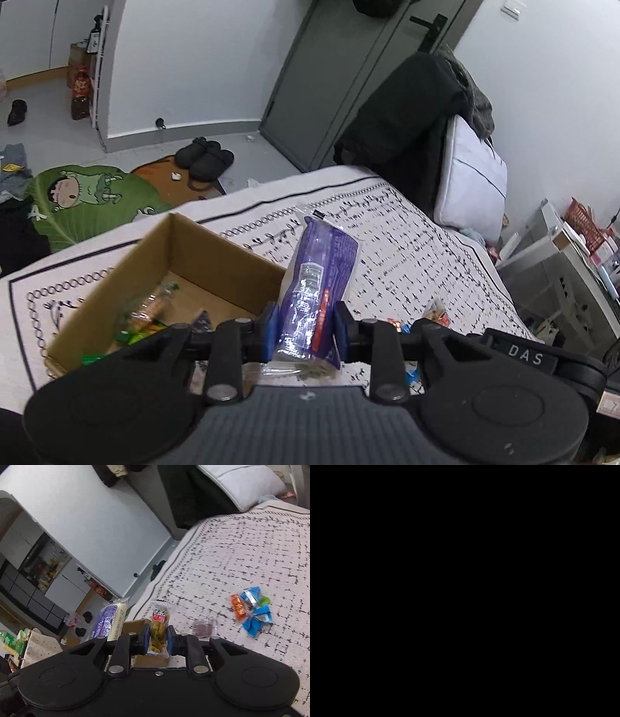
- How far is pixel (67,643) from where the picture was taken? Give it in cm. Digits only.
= 146.6
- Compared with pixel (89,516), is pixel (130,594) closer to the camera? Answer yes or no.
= no
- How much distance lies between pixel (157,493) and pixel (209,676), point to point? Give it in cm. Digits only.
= 145.1
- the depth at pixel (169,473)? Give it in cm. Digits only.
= 43.9
